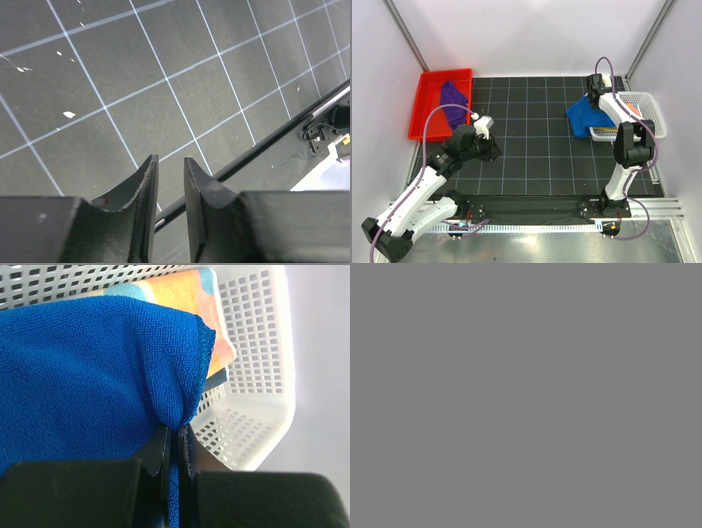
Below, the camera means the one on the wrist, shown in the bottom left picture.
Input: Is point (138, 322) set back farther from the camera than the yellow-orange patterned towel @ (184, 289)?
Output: No.
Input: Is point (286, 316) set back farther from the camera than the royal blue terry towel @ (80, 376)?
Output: Yes.
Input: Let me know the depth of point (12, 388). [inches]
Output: 4.4
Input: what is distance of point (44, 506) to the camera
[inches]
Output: 1.2
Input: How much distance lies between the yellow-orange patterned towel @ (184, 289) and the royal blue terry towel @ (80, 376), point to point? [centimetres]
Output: 17.4
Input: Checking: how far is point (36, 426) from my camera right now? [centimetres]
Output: 11.8
